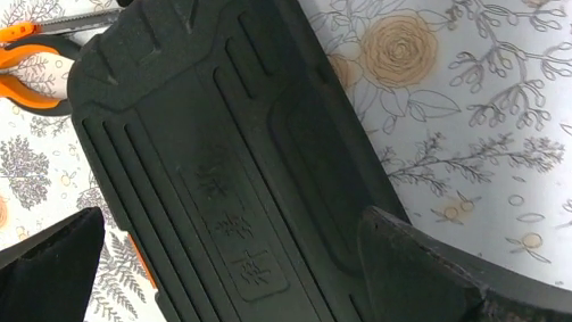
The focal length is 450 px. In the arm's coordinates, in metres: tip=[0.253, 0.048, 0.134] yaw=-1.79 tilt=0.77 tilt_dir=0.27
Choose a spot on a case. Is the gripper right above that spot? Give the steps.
Case: pixel (239, 187)
Going straight down, the gripper lands at: (286, 172)
Gap right in the picture ≈ -0.024 m
Gap up in the picture ≈ -0.009 m
Picture right, in the arm's axes = (cos(yaw), sin(yaw)) = (cos(-1.79), sin(-1.79)) = (-0.217, -0.976)
Picture up, in the arm's axes = (-sin(yaw), cos(yaw)) = (0.976, -0.217)
Move = gap right × picture right + gap up × picture up = -0.024 × (-0.217, -0.976) + (-0.009) × (0.976, -0.217) = (-0.004, 0.025) m
Goal = tip + move = (0.253, 0.048) + (-0.004, 0.025) = (0.249, 0.073) m
Length of the move = √((-0.004)² + 0.025²) = 0.025 m
Lined up (within 0.02 m)? 0.025 ≥ 0.02, so no
